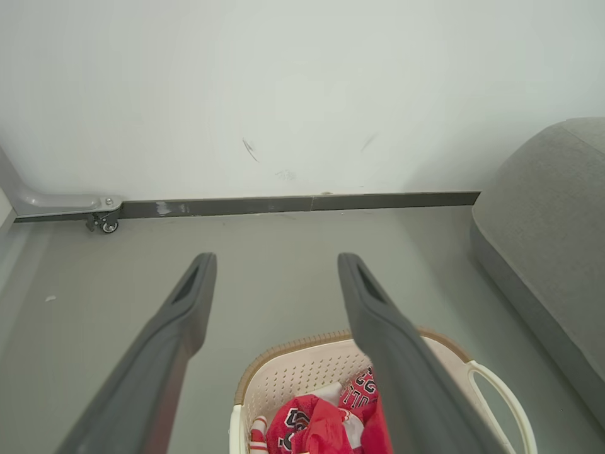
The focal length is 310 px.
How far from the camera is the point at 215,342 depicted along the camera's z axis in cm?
52.0

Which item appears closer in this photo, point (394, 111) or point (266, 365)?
point (266, 365)

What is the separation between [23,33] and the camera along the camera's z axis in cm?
44.9

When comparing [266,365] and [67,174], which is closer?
[266,365]

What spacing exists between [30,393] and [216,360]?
0.282 metres

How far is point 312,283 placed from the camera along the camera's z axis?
64.8 cm

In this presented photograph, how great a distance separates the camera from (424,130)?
0.724 metres

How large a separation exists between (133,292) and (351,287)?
600 millimetres

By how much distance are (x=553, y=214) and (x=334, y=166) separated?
0.425m

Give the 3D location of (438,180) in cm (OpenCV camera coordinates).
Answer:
(36.5, -12.3, 84.7)

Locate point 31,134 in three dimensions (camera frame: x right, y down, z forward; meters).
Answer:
(-0.517, -0.179, 0.547)

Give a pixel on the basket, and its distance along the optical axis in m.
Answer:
(295, 372), 0.405 m

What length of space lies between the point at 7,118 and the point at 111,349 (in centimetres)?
46.6

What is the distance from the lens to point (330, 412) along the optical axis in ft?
1.208

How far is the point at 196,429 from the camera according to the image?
419 millimetres

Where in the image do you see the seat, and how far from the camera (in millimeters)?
(592, 209), 454 millimeters

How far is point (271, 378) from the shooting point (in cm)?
38.5

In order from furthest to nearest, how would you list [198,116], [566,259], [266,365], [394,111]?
[394,111]
[198,116]
[566,259]
[266,365]

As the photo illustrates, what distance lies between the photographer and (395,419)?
0.063 meters
